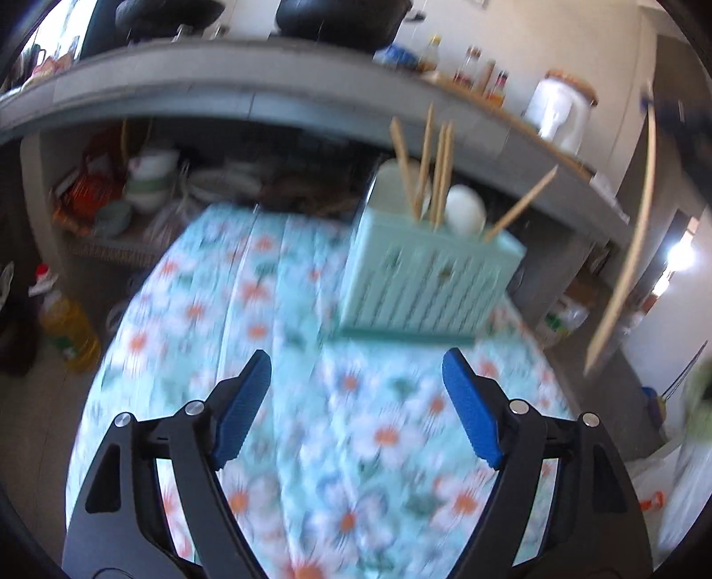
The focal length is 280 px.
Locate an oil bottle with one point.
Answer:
(66, 321)

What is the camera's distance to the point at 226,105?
305mm

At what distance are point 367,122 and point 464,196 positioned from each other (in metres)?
0.181

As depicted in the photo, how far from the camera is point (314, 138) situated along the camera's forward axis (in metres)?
0.679

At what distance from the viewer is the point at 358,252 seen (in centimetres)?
24.4

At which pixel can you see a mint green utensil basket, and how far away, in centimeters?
(426,285), 27.2 centimeters

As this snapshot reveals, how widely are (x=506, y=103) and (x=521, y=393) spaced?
100.5 centimetres

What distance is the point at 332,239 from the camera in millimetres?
446

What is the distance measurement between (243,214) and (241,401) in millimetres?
413

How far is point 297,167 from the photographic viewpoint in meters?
0.693

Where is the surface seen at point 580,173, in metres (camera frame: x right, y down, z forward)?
(0.465, -0.237, 0.385)

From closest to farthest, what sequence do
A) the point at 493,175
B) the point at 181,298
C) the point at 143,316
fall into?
the point at 143,316 → the point at 181,298 → the point at 493,175

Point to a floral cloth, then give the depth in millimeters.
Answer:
(285, 348), 263 millimeters

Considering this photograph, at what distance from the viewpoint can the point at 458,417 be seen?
0.244 meters

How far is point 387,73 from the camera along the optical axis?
0.269m

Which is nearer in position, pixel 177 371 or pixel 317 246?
pixel 177 371

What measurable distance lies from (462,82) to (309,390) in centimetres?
85.1

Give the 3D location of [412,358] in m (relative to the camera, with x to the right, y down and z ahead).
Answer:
(0.062, 0.076, 0.289)

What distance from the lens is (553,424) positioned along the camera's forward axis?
62 millimetres

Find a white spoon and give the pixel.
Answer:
(466, 216)

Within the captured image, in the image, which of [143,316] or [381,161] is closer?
[143,316]
